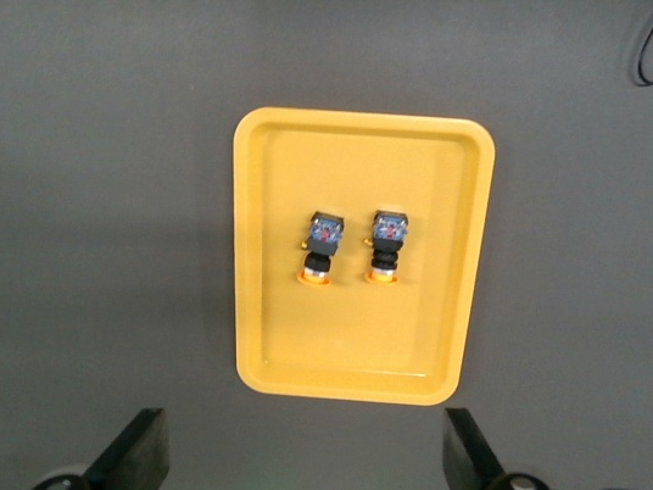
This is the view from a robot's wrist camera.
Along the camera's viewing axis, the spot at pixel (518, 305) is 54.8 cm out.
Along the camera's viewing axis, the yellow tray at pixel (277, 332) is 57.5 cm out.
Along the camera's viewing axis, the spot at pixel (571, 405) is 58.2 cm out.
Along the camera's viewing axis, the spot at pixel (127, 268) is 56.7 cm out.
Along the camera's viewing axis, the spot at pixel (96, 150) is 52.8 cm out.
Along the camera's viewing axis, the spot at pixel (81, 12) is 48.8 cm out.
